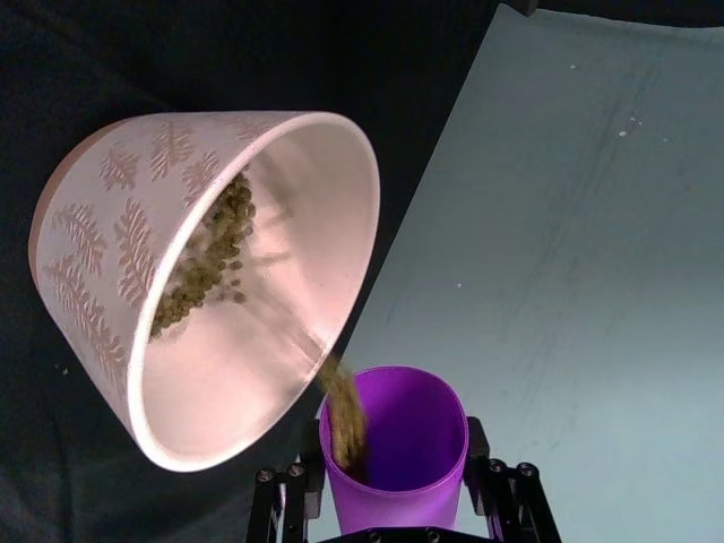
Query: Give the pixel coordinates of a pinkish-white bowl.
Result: column 106, row 266
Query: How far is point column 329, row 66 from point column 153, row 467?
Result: Point column 329, row 66 and point column 153, row 467 are 261 millimeters apart.
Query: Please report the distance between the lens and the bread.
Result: I can't tell, because I don't see any bread.
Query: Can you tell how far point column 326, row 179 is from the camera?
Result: The photo places point column 326, row 179 at a depth of 191 millimeters.
